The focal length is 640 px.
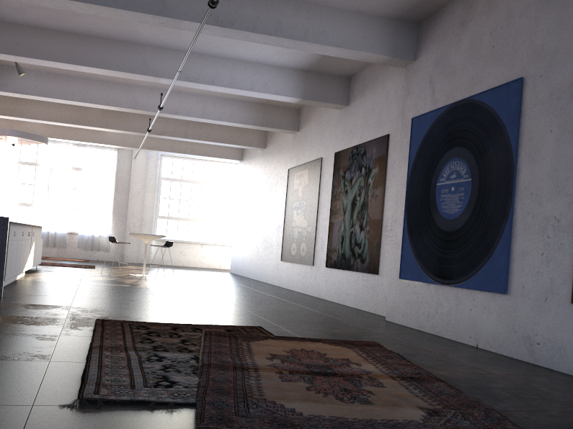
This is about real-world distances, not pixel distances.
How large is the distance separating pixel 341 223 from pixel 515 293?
5.25 m

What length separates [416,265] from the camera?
7.91 metres

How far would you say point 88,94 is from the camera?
42.4 feet

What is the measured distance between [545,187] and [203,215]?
17.4 metres

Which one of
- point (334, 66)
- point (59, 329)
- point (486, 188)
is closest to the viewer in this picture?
point (59, 329)

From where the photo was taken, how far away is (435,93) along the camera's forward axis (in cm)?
792

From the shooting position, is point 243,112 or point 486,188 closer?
point 486,188

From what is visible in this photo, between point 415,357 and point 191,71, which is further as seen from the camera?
point 191,71

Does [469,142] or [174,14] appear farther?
[174,14]

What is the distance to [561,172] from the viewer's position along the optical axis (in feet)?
18.4

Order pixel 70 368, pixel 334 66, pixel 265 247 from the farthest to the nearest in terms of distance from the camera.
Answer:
pixel 265 247 → pixel 334 66 → pixel 70 368

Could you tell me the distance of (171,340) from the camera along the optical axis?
17.0 ft

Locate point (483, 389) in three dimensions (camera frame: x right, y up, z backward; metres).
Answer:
(1.34, -1.19, -4.29)

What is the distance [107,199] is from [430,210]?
15.4 meters

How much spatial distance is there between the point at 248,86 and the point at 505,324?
6358mm

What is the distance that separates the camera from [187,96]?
1349 centimetres

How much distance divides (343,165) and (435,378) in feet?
23.8

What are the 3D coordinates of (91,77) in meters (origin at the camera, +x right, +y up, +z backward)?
(-3.89, 2.74, -12.83)

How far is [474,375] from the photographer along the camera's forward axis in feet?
15.8

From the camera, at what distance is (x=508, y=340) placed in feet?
19.9

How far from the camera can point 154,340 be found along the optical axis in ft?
16.8

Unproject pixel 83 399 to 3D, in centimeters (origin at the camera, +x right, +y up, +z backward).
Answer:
(-99, -91, -308)

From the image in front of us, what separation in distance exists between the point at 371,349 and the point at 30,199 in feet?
57.7
